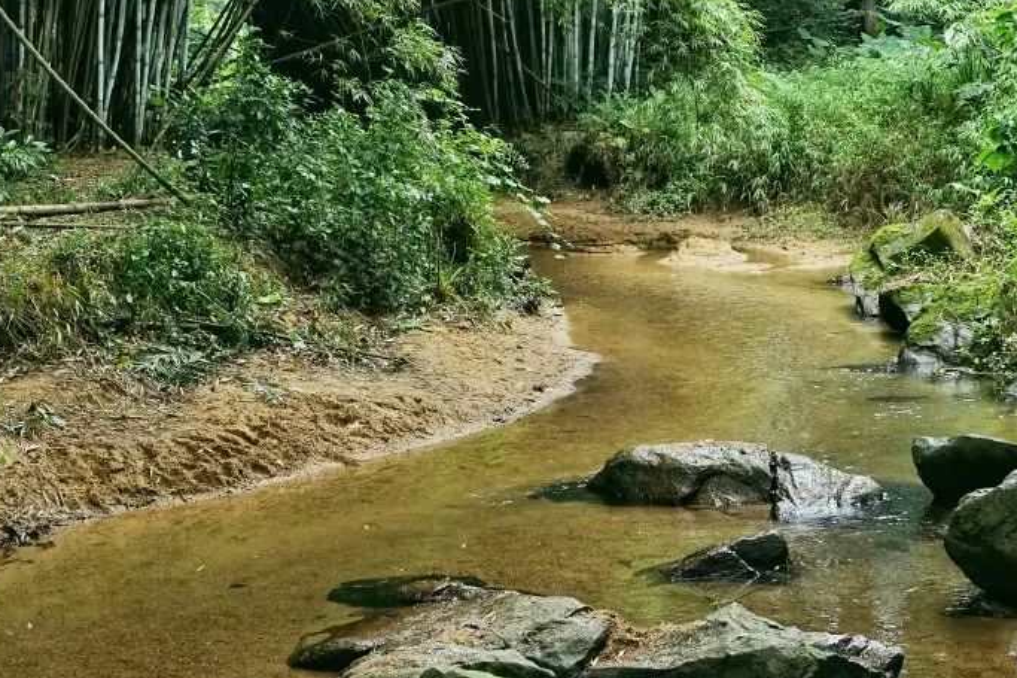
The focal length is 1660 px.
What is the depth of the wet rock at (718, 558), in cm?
431.6
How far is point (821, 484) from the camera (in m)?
4.992
